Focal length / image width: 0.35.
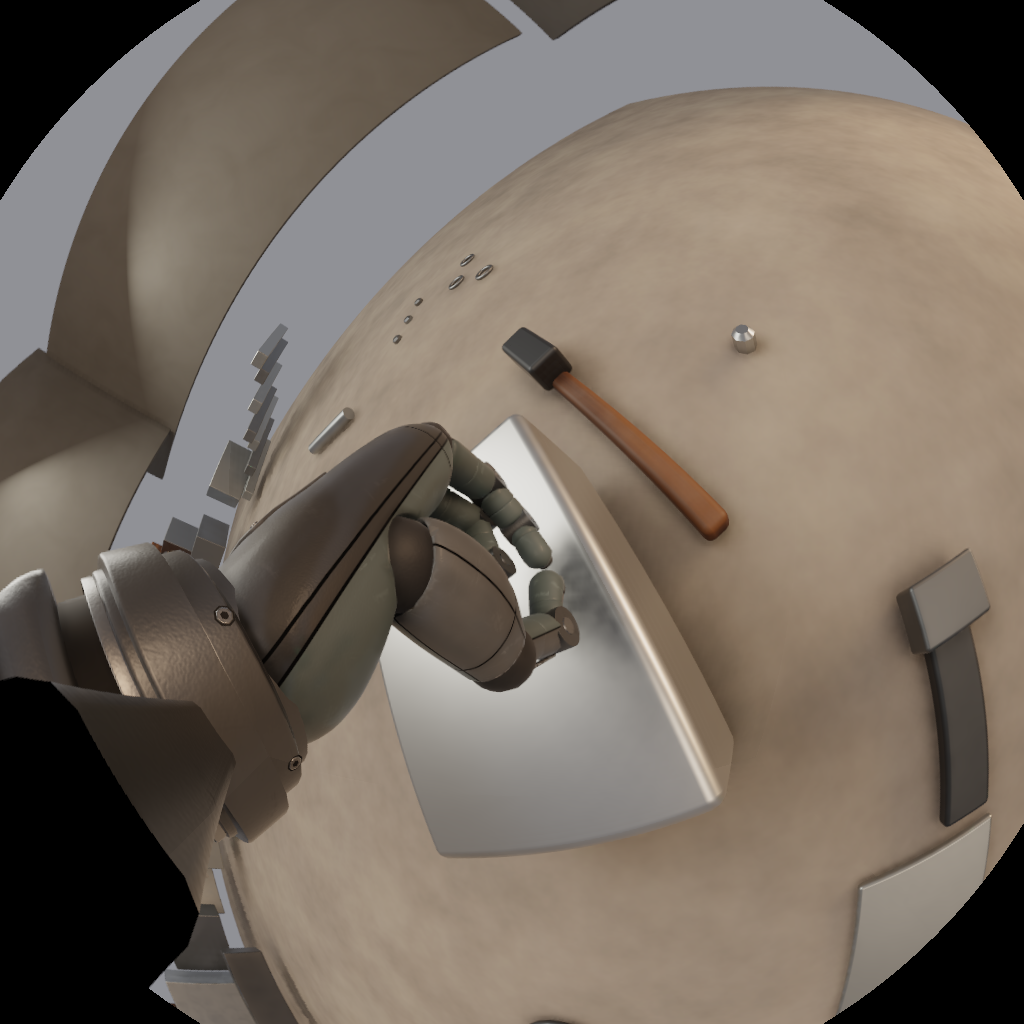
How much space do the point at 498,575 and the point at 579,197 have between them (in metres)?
1.15

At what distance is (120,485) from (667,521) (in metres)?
3.10

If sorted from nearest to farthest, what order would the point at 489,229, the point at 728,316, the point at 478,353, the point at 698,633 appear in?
the point at 698,633
the point at 728,316
the point at 478,353
the point at 489,229

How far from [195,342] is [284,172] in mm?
1344

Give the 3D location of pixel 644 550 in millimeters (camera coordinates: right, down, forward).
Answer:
(123, 36, 318)

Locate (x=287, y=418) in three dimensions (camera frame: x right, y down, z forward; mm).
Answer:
(-1627, -678, 2210)

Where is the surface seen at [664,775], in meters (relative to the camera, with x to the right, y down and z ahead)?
(0.075, 0.130, 0.134)

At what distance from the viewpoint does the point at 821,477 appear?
0.23 m

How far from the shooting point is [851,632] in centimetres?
17.4

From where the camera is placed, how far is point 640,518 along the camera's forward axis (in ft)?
1.09

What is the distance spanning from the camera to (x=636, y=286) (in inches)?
18.07

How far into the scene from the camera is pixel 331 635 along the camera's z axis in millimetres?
59

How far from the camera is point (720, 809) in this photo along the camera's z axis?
0.589 feet

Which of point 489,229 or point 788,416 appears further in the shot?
point 489,229

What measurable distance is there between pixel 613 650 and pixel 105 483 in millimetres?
3091

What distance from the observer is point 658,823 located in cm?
12.5

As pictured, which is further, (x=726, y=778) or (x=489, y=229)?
(x=489, y=229)

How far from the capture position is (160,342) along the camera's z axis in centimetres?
153.5

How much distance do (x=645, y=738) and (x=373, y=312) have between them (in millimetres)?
2132

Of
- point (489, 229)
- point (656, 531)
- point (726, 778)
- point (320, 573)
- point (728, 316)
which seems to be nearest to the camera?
point (320, 573)

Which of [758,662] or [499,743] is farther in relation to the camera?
[758,662]

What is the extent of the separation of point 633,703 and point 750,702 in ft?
0.46

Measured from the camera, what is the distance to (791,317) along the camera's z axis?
28.3 cm
